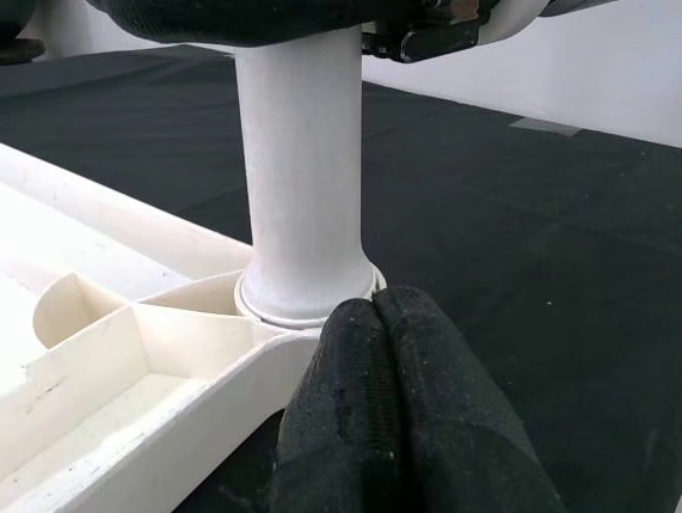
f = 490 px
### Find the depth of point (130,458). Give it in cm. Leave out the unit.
13.6

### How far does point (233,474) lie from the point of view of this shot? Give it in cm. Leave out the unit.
17.4

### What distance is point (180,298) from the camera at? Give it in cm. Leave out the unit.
20.8

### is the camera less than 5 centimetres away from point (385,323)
no

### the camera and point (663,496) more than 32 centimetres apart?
no

